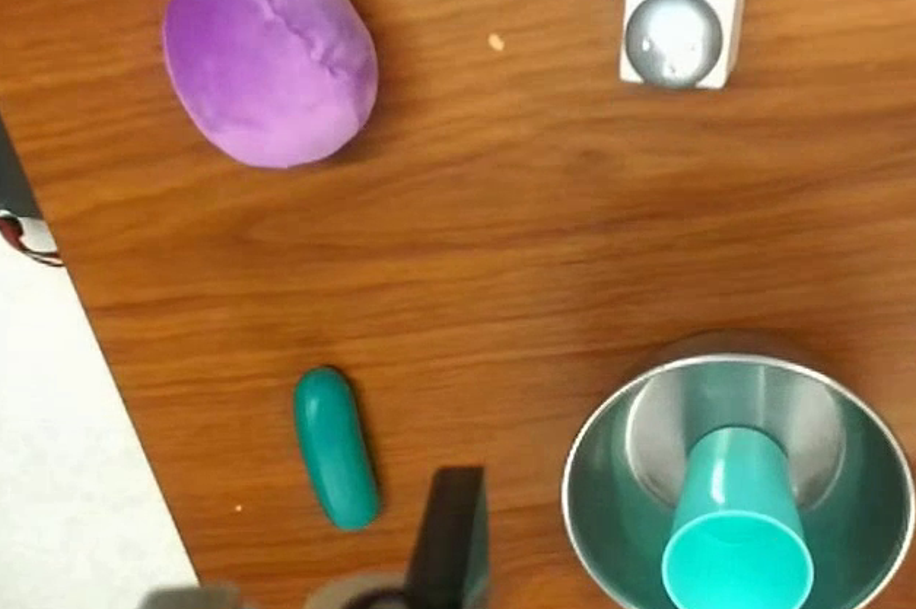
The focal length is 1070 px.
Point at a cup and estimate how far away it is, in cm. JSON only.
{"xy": [738, 560], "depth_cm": 35.6}
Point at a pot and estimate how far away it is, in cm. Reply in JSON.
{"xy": [606, 531], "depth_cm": 39.9}
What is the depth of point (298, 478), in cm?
44.9
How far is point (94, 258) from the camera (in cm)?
41.3
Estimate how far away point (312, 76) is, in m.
0.318
